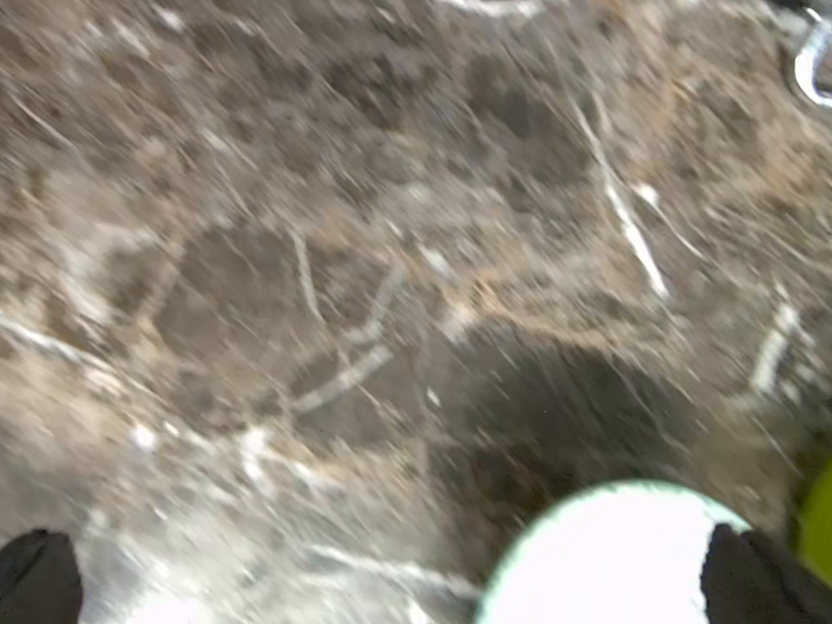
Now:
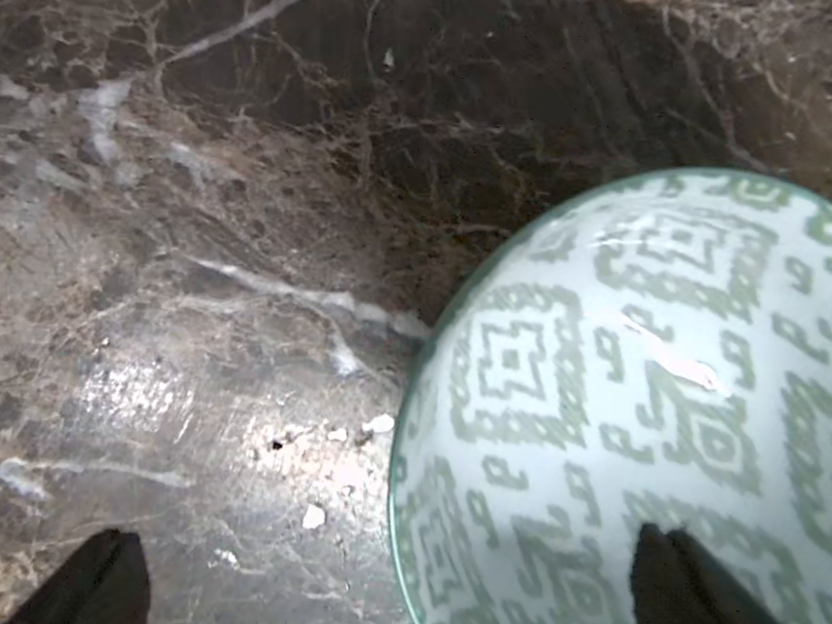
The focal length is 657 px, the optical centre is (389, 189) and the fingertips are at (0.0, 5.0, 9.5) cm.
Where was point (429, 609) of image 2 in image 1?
out of view
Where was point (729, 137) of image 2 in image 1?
[661, 431]
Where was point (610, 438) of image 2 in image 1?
out of view
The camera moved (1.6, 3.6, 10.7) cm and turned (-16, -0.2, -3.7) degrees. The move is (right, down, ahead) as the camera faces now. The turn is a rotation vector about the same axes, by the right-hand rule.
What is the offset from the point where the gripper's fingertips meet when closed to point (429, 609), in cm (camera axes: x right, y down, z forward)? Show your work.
Match in image 1: out of view, so can't triangulate
Estimated depth: about 13.0 cm
Right of the camera: about 0.8 cm
Down from the camera: about 7.8 cm
Offset = (right, down, depth) - fingertips = (0.8, 7.8, 13.0) - (0.0, 5.0, 9.5) = (0.8, 2.8, 3.5) cm
Between the fingers? no
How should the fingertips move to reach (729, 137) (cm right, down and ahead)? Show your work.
Match in image 1: (661, 431)
Lens distortion: small, but non-square pixels can throw off triangulation
Estimated depth: about 18.1 cm
Right of the camera = (x - centre x) * depth / focal length = (729 - 389) * 18.1 / 657 = 9.4 cm
Down from the camera = (y - centre y) * depth / focal length = (137 - 189) * 18.1 / 657 = -1.4 cm
Offset = (right, down, depth) - fingertips = (9.4, -1.4, 18.1) - (0.0, 5.0, 9.5) = (9.4, -6.4, 8.6) cm
Between the fingers? no
